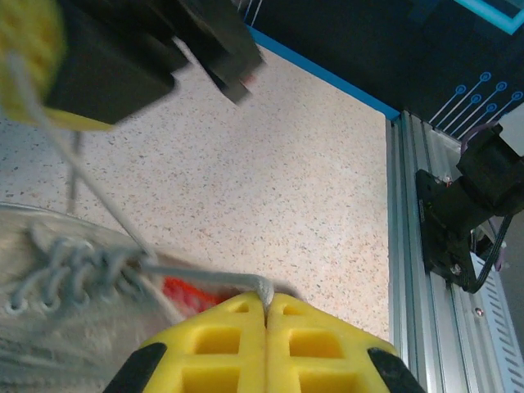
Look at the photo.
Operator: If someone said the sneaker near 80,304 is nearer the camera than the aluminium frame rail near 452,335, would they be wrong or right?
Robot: Right
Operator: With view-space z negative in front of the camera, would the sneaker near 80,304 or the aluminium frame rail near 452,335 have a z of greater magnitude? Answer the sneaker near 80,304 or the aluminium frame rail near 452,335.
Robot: The aluminium frame rail
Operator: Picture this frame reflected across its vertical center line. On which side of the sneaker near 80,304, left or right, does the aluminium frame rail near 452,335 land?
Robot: Left
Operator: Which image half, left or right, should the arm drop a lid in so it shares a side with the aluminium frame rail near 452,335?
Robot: Right
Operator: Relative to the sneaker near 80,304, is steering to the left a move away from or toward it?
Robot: Toward
